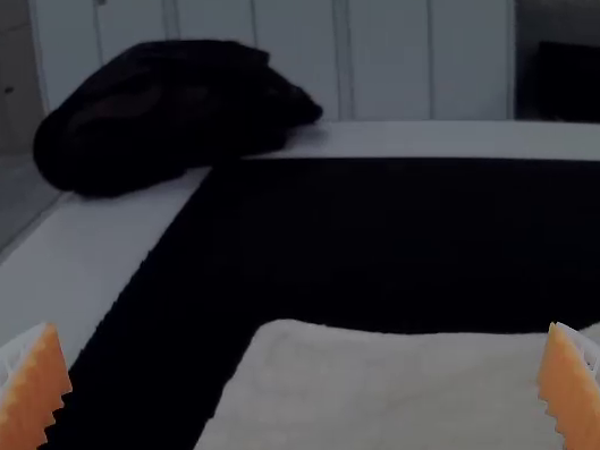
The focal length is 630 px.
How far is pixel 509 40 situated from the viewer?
321.0cm

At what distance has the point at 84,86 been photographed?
0.96 m

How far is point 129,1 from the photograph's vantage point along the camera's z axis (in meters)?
3.40

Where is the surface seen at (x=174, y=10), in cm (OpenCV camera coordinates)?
(-74.1, -126.0, 340.6)

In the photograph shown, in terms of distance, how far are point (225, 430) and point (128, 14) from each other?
3499 mm

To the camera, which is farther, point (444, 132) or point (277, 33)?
point (277, 33)

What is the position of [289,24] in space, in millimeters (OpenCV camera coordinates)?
(-60, -1131, 3363)

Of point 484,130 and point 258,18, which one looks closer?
point 484,130

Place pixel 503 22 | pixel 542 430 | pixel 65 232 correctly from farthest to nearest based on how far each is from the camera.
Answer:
1. pixel 503 22
2. pixel 65 232
3. pixel 542 430

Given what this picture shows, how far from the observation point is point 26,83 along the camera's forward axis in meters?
3.73

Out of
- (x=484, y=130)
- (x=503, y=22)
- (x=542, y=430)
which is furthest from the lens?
(x=503, y=22)

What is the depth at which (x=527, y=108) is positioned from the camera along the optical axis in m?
3.83

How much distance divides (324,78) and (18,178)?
197.2 cm

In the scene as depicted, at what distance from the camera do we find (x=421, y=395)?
0.41 metres

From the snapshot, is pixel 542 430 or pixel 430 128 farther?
pixel 430 128

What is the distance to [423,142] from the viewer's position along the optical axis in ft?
3.24

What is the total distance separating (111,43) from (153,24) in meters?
0.31

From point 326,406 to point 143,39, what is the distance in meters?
3.47

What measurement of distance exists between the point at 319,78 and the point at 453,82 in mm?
765

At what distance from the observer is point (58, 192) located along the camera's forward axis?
3203 mm

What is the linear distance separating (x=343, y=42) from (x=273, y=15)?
42.1cm

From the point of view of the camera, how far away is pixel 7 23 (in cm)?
353.2

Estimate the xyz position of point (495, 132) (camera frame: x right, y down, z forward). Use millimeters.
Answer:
(336, -162, 1026)
